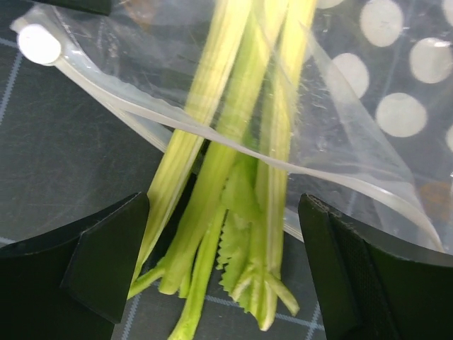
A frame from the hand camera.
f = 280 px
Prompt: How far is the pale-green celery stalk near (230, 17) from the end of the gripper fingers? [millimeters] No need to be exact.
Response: 97

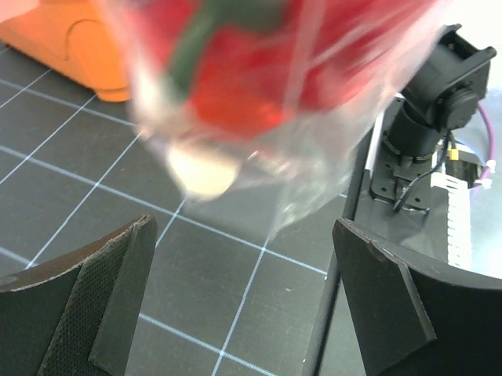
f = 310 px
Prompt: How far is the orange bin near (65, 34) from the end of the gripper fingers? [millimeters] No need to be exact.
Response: 363

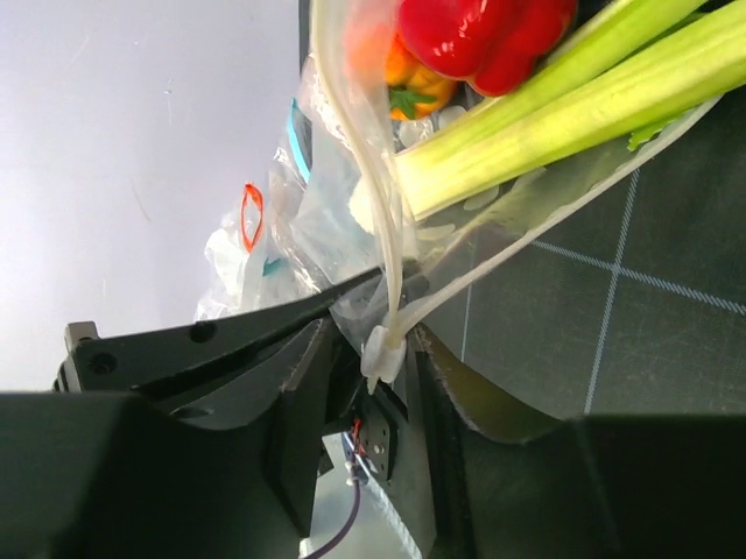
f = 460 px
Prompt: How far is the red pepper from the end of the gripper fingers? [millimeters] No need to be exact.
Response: 120

